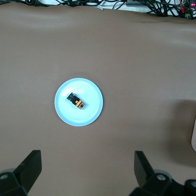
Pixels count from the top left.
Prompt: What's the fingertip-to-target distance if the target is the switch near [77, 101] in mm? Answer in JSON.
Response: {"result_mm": 433}

